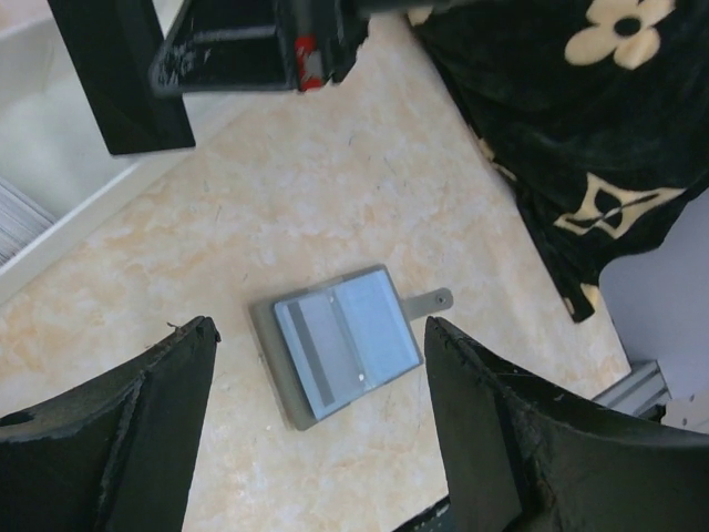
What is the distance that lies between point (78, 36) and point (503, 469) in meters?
0.253

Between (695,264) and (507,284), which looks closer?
(507,284)

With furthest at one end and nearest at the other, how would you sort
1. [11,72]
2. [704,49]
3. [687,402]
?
1. [704,49]
2. [687,402]
3. [11,72]

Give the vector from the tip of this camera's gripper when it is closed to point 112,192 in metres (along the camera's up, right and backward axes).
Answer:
(0.063, -0.134, -0.126)

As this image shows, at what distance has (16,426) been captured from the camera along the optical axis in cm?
6.6

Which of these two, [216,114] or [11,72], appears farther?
[216,114]

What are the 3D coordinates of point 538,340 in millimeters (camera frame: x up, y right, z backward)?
(-93, 229, -614)

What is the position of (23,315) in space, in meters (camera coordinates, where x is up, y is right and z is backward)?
(-0.030, -0.203, -0.277)

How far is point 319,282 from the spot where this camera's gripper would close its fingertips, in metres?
0.280

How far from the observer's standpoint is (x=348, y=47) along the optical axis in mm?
188

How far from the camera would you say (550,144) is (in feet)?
2.018

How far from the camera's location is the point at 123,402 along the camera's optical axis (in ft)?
0.261

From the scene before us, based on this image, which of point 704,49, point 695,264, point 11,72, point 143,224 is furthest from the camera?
point 695,264

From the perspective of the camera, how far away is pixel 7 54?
0.858 feet

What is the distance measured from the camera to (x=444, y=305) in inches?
18.12

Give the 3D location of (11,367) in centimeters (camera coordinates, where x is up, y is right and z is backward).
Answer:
(-6.0, -20.3, -26.6)

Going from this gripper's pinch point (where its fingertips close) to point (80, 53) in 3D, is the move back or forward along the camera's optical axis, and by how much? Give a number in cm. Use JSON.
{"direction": "forward", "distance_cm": 7.4}

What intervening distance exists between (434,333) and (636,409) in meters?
0.702

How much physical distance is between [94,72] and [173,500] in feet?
0.695

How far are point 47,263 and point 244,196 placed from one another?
0.175m

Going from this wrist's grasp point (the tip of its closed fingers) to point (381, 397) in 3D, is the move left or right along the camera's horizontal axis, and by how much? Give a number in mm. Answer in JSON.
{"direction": "right", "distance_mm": 35}

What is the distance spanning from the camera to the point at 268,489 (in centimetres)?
34.1

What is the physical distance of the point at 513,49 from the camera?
57.8 cm

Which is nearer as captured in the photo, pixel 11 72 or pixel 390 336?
pixel 11 72

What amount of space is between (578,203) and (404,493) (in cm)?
44.0

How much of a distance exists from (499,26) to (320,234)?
34.2cm

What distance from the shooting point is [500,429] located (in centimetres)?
9.0
